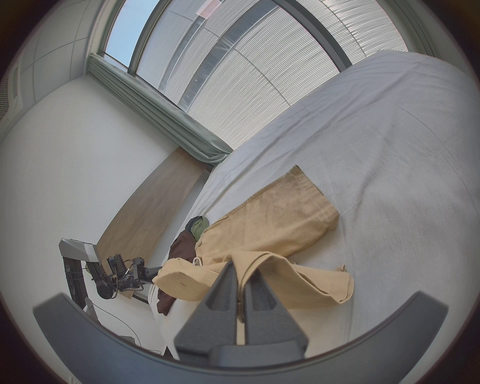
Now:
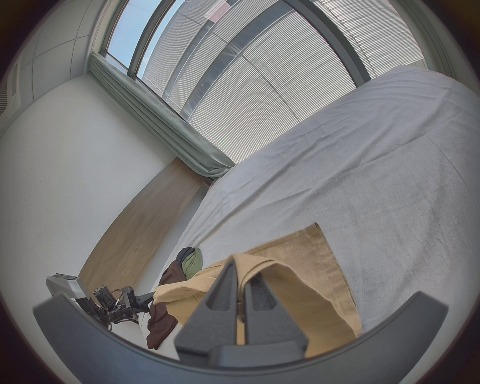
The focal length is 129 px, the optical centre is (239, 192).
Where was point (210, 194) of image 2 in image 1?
[212, 177]
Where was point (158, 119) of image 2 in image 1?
[160, 112]
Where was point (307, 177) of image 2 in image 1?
[292, 142]
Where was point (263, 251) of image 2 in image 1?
[260, 195]
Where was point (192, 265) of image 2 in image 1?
[200, 228]
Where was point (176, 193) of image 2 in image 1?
[180, 179]
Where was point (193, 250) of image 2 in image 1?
[201, 217]
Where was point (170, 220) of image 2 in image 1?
[175, 203]
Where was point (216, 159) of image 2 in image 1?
[216, 146]
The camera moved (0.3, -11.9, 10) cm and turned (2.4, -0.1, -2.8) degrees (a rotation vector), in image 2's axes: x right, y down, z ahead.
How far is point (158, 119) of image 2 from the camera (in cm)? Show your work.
Match in image 1: (160, 112)
Lens distortion: too large to triangulate
Estimated depth ≈ 101.4 cm
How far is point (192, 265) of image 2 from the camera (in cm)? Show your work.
Match in image 1: (200, 228)
Lens distortion: too large to triangulate
Estimated depth ≈ 46.3 cm
